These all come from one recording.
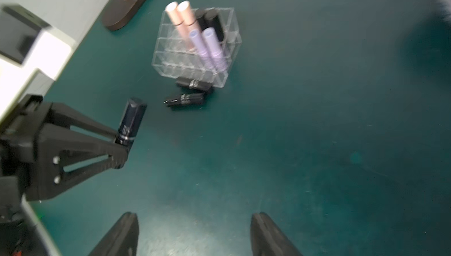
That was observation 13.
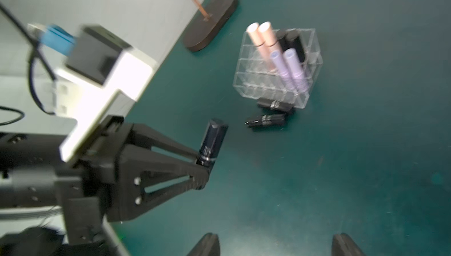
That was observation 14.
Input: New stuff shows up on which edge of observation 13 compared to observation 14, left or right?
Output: right
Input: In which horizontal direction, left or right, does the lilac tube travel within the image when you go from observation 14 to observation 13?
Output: left
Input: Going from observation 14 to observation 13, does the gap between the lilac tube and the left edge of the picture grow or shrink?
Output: shrink
